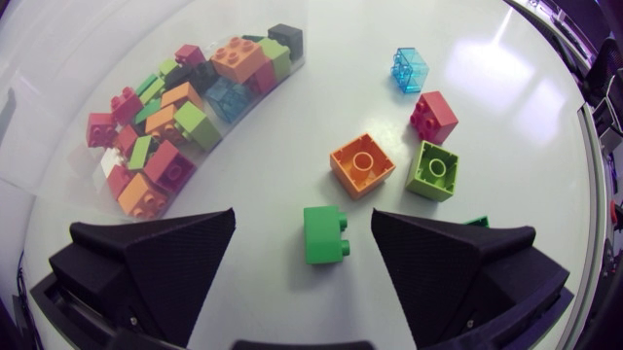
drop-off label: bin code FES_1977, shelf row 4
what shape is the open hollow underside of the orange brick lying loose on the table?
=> square with a round tube inside
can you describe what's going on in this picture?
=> a gripper with two dark fingers is reaching over a white table with toy building bricks on it. a few bricks are scattered loose on the table, and a bunch more in mixed colors are piled in a clear container at the upper left.
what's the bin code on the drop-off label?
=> the bin code is FES_1977.
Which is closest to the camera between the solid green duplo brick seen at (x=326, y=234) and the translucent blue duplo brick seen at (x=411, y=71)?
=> the solid green duplo brick
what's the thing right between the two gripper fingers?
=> a green toy brick
